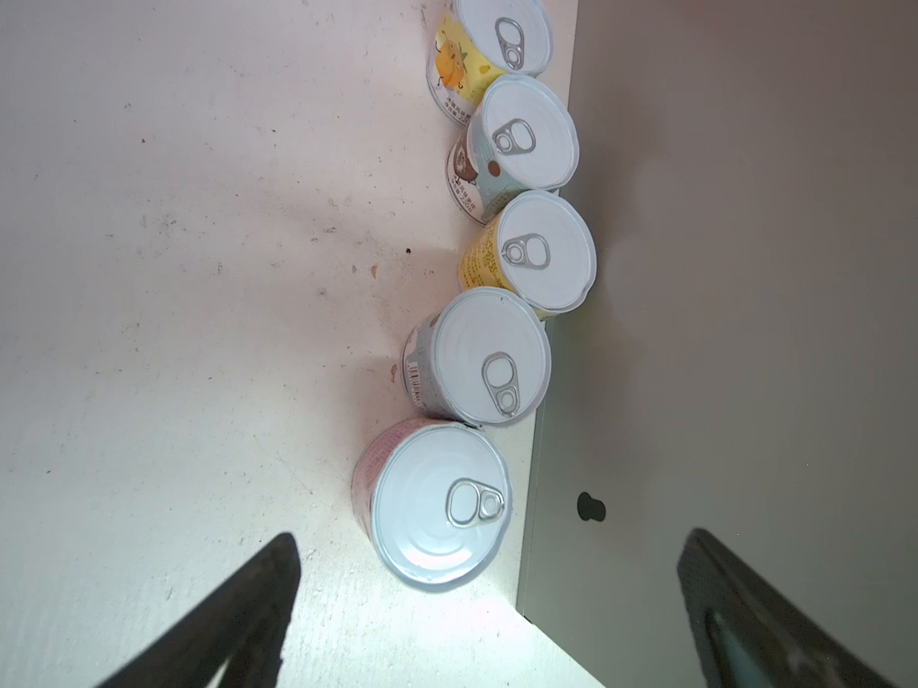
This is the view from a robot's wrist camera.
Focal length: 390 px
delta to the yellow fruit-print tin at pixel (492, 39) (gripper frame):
0.007 metres right / 0.138 metres up / 0.246 metres forward.
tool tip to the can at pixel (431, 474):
0.101 metres.
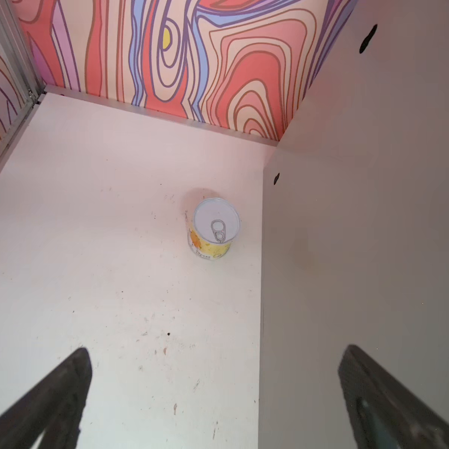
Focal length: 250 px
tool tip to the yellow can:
0.284 metres.
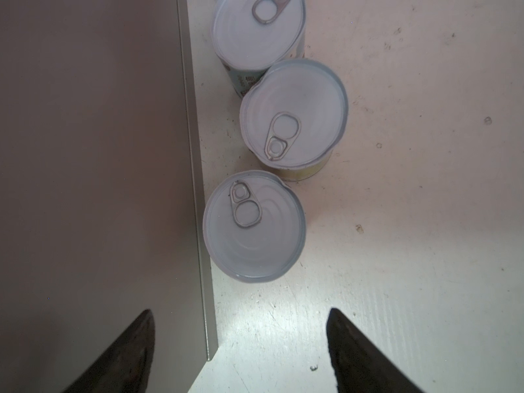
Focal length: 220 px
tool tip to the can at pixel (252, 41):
0.177 metres.
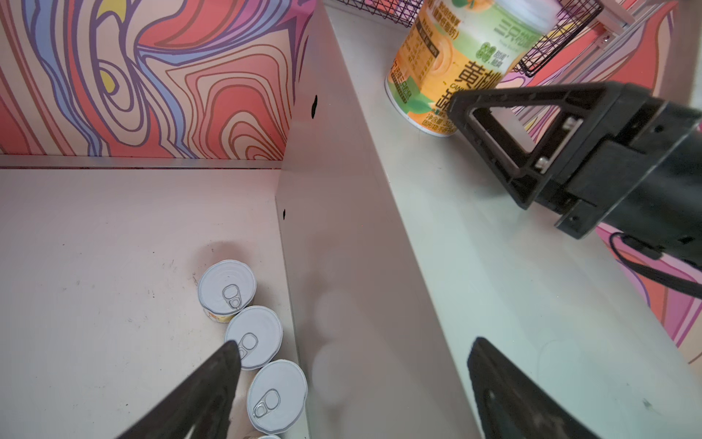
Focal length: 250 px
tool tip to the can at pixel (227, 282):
0.318 metres.
